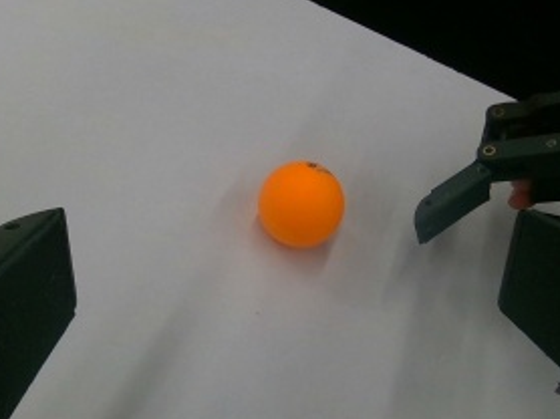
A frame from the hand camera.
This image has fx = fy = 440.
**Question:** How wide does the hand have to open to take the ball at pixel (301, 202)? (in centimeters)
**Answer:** 3.8 cm

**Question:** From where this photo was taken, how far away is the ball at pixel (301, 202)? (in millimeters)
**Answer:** 190 mm

